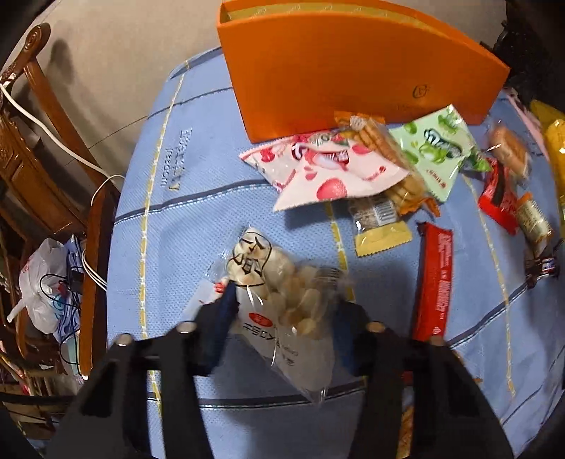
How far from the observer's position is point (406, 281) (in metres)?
0.131

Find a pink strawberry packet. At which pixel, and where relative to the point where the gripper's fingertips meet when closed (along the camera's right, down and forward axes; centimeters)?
[324, 169], offset (2.8, -7.4, -0.3)

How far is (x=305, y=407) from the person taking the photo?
10.8 centimetres

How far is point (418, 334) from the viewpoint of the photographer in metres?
0.106

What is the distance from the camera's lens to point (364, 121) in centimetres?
15.0

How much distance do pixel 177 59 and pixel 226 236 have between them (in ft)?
1.224

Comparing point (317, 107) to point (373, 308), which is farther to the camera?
point (317, 107)

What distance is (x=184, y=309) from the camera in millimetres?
140

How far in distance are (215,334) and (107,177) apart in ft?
1.490

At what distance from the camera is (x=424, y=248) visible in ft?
0.427

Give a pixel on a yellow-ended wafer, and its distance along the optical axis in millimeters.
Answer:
[381, 228], 138 millimeters

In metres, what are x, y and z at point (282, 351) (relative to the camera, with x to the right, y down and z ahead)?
(0.001, 0.063, 0.103)

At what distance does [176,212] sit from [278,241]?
93 mm

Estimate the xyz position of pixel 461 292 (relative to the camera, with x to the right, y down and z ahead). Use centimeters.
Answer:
(14.3, 4.7, 12.1)

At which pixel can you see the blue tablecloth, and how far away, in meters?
(183, 211), 0.169 meters

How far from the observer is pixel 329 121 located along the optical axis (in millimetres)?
173

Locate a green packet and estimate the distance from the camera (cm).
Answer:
(434, 151), 15.3 cm

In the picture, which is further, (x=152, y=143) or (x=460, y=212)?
(x=152, y=143)

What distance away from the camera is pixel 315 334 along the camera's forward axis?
0.100m

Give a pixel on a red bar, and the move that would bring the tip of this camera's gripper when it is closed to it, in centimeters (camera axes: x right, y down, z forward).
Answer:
(434, 282), offset (10.4, -0.1, -1.4)

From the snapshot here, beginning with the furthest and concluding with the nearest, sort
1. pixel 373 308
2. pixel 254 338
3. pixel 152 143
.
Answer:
1. pixel 152 143
2. pixel 373 308
3. pixel 254 338

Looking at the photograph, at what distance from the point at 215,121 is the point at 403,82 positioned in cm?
19.4
